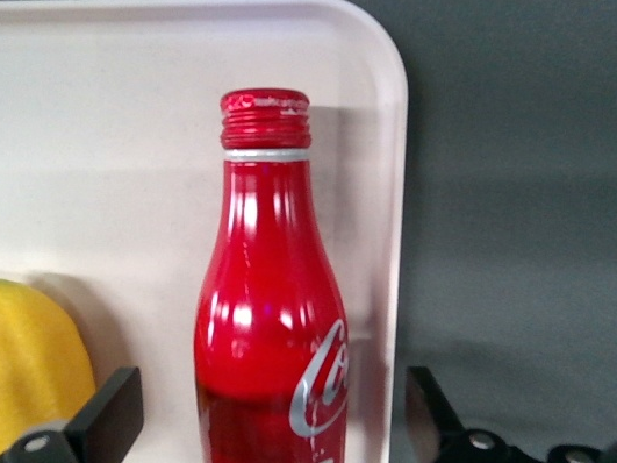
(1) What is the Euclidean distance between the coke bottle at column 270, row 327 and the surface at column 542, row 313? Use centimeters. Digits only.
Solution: 11.5
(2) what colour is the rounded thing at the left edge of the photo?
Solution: bright yellow
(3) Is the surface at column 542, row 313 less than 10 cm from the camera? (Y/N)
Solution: N.
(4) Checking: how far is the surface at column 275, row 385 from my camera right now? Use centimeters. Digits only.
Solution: 12.8
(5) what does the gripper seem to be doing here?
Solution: it looks like it's lining up to grab the coke bottle.
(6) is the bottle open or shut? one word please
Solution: shut
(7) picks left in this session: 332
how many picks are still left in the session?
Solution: there are 332 picks left.
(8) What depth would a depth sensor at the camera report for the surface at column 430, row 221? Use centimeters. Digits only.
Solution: 17.5
